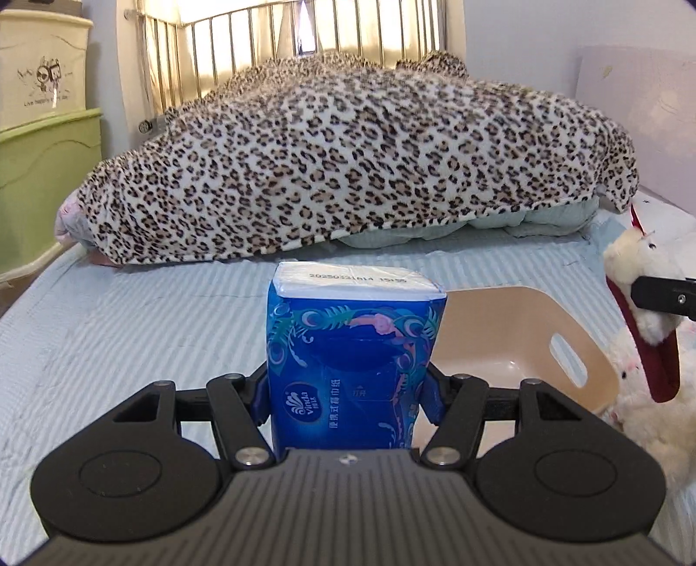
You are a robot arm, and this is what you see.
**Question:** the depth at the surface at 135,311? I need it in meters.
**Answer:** Roughly 0.530 meters

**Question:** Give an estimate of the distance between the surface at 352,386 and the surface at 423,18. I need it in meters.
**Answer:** Roughly 1.807 meters

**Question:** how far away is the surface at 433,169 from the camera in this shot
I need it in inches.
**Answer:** Roughly 22.5 inches

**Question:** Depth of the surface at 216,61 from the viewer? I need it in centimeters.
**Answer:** Roughly 143.9 centimeters

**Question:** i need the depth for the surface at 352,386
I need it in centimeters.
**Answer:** Roughly 10.2 centimeters

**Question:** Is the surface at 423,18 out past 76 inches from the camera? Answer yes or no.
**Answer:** No

